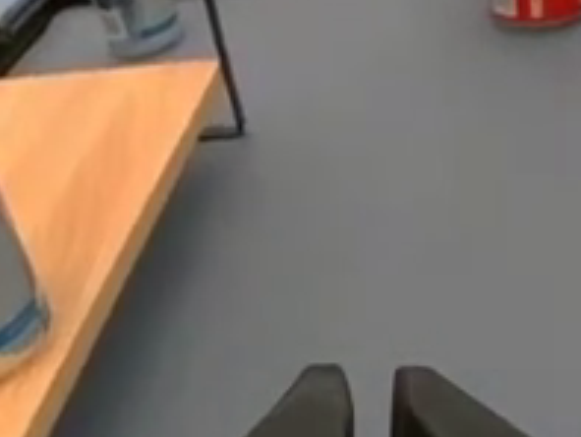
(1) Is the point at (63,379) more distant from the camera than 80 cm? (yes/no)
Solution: no
